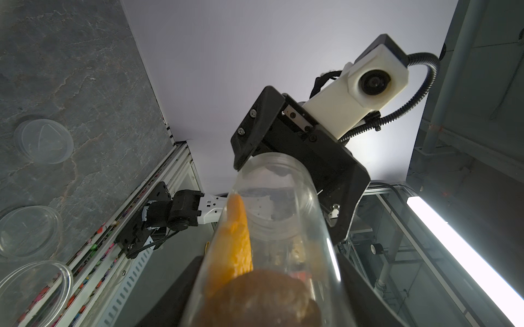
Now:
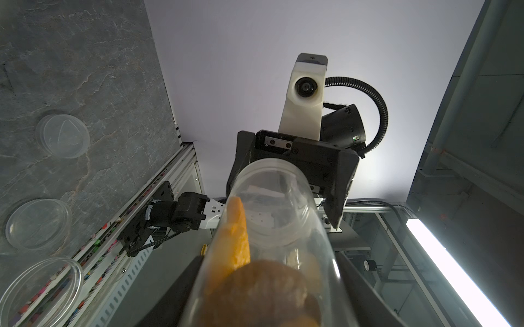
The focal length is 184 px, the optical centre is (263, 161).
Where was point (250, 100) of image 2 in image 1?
[239, 93]
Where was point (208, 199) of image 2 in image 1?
[202, 194]
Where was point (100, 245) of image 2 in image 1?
[97, 250]
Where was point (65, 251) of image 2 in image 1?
[59, 257]
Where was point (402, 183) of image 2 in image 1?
[400, 162]
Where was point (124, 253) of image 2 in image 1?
[123, 255]
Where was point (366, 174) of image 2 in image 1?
[364, 156]
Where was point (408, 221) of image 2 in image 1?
[409, 199]
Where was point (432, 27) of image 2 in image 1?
out of view
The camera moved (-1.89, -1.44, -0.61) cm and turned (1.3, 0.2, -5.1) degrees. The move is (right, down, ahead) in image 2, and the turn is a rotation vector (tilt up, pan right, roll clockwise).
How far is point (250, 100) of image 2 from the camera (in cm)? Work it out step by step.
Match in image 1: (239, 93)
Lens distortion: small
Without the rotation = (239, 93) rotated by (-1.3, -0.2, 5.1) degrees = (244, 96)
Parallax in x = 244 - 250 = -6 px, too small to triangulate
Depth by eye ≈ 64.2 cm
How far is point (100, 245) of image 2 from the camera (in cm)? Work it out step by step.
Match in image 1: (97, 250)
Lens distortion: small
Without the rotation = (97, 250) rotated by (-1.3, -0.2, 5.1) degrees = (87, 240)
Parallax in x = 87 - 100 = -13 px
Pixels from centre = 87 - 263 = -176 px
Depth = (focal length × move right - pixels from centre × move ahead) / parallax = (184 × (-1.89) - (-176) × (-0.61)) / (-13) = (-347.76 - 107.36) / (-13) = -455.12 / (-13) = 35.0 cm
